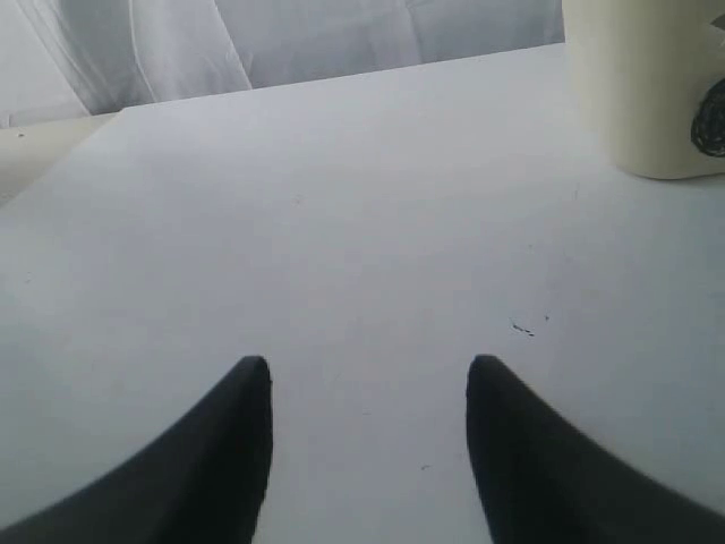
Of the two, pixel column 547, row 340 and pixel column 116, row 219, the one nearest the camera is pixel column 547, row 340.
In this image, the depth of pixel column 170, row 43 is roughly eight hundred nine millimetres.
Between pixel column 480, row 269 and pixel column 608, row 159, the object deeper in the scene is pixel column 608, row 159.
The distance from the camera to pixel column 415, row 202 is four hundred fifty-six millimetres.
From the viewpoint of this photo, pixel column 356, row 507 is two hundred fifty-four millimetres away.
